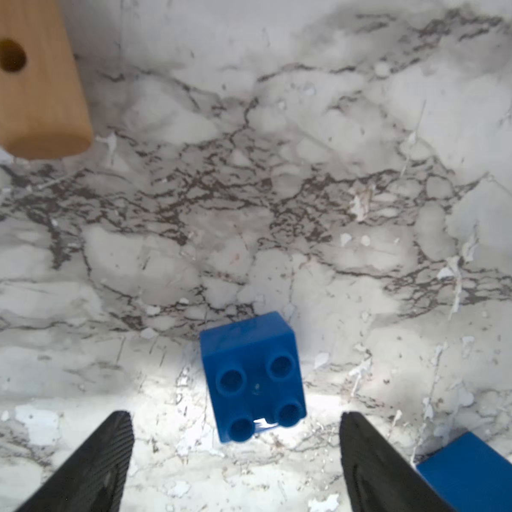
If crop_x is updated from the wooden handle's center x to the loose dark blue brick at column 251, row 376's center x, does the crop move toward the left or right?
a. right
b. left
a.
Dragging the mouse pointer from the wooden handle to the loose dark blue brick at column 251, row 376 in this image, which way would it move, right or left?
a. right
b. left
a.
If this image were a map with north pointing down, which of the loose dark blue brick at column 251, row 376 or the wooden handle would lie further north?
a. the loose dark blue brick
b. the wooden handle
a.
